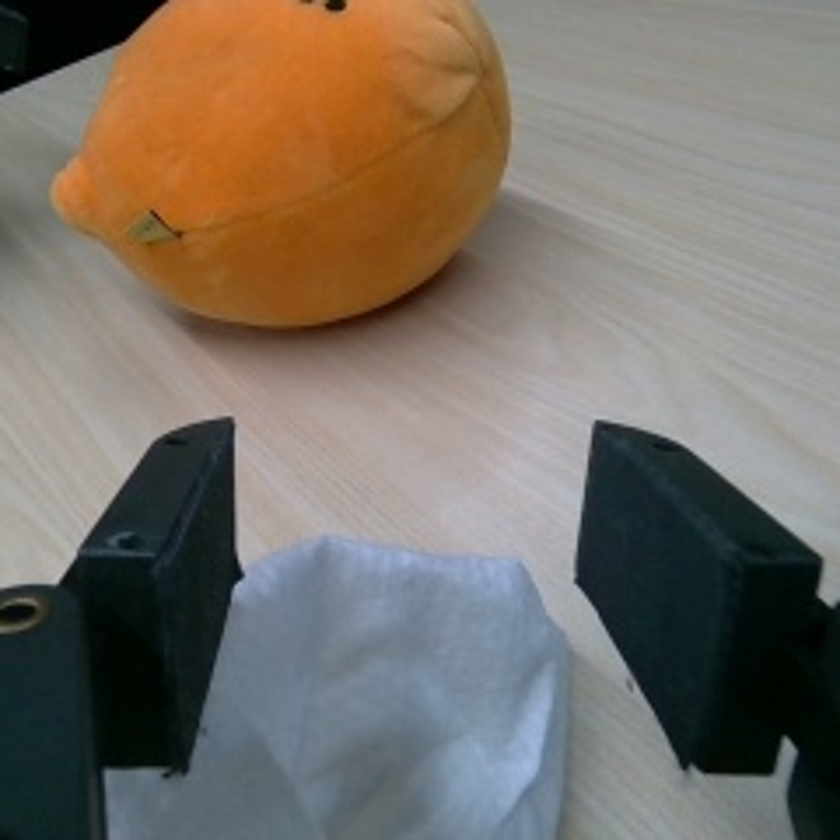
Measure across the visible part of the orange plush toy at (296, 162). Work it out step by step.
Physical size ≈ 14.1 cm
Edge pixels: (68, 162), (505, 162)
Size in pixels = 505 - 68 = 437 px
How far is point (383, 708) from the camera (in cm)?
13.7
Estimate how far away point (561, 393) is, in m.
0.23
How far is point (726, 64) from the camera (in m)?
0.37
